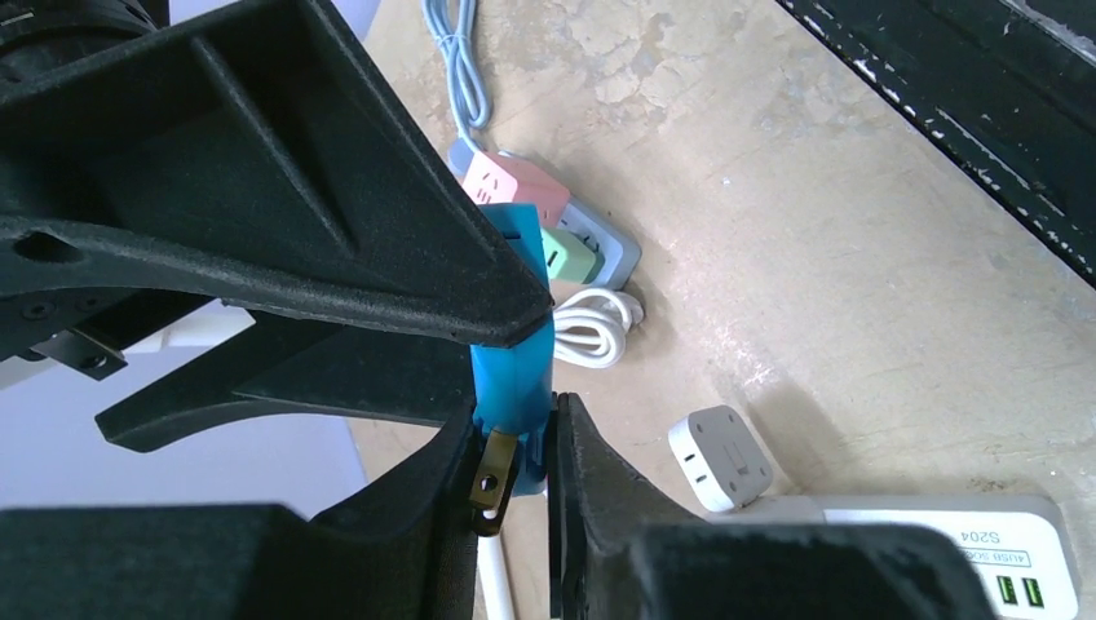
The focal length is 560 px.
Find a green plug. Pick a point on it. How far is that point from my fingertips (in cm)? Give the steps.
Where the fingertips would meet: at (526, 406), depth ≈ 14.8 cm
Green plug: at (569, 257), depth ≈ 39.0 cm
Ahead = object depth - fingertip depth = 39.0 - 14.8 = 24.2 cm
Right of the fingertips ≈ 1.7 cm
Down from the fingertips ≈ -6.4 cm
Distance = sqrt(ahead^2 + right^2 + down^2) = sqrt(24.2^2 + 1.7^2 + (-6.4)^2) = 25.1 cm
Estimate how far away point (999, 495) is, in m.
0.278
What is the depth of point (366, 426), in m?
0.740
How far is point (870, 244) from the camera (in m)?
0.322
